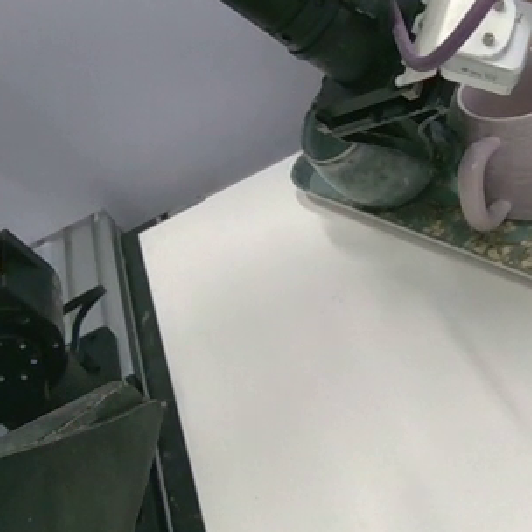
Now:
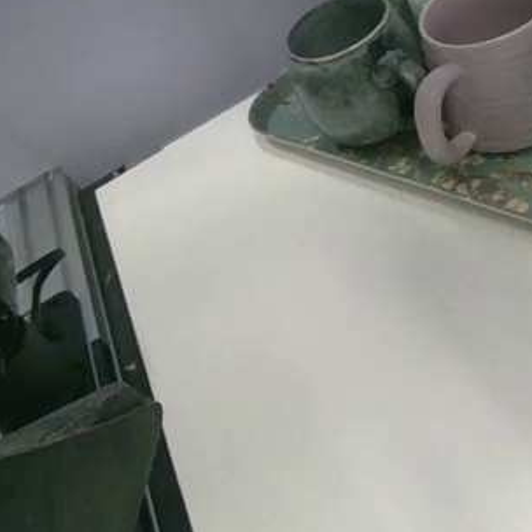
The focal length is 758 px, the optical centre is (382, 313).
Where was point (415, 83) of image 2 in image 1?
[457, 151]
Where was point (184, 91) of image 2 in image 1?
[230, 147]
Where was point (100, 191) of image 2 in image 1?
[143, 235]
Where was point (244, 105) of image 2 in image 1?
[287, 163]
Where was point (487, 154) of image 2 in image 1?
[519, 222]
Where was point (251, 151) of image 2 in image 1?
[291, 206]
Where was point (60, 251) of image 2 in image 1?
[101, 288]
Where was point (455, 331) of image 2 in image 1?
[481, 388]
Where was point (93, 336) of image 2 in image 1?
[128, 372]
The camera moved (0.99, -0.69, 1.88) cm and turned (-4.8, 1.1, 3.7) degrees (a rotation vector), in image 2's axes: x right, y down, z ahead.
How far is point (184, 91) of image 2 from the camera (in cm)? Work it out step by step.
Same point in image 1: (230, 147)
Lens distortion: small
With the camera's turn undone = (230, 147) rotated by (4.8, -1.1, -3.7) degrees = (199, 89)
Parallax in x = 199 - 184 = 15 px
Pixels from centre = 199 - 382 = -183 px
Depth = (focal length * move right - pixels from centre * move ahead) / parallax = (758 * 0.99 - (-183) * 1.88) / 15 = (750.42 - (-344.04)) / 15 = 1094.46 / 15 = 73.0 cm
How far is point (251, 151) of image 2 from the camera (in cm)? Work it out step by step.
Same point in image 1: (291, 206)
Lens distortion: small
With the camera's turn undone = (291, 206) rotated by (4.8, -1.1, -3.7) degrees = (266, 147)
Parallax in x = 266 - 251 = 15 px
Pixels from centre = 266 - 382 = -116 px
Depth = (focal length * move right - pixels from centre * move ahead) / parallax = (758 * 0.99 - (-116) * 1.88) / 15 = (750.42 - (-218.08)) / 15 = 968.5 / 15 = 64.6 cm
